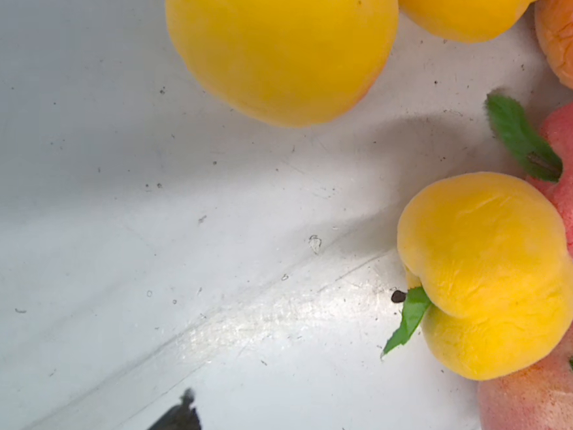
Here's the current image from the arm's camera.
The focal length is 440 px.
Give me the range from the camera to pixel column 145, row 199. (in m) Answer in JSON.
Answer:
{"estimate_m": 0.20}
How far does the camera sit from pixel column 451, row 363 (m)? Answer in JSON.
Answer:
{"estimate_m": 0.16}
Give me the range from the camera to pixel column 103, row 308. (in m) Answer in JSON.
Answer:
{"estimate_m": 0.21}
